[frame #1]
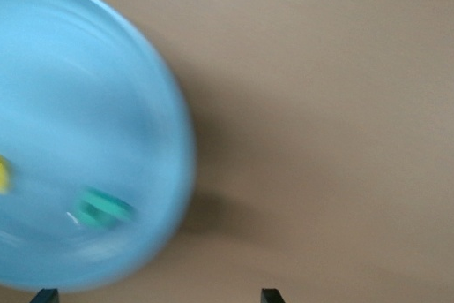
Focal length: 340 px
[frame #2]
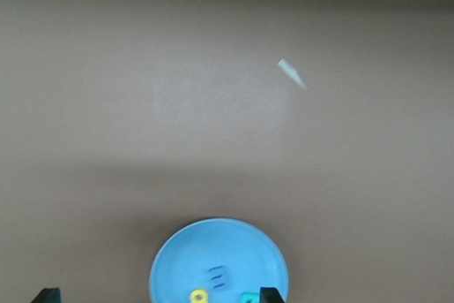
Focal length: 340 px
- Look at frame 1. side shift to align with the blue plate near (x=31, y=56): Left: 80 mm.
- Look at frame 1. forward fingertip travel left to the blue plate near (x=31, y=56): 49 mm.
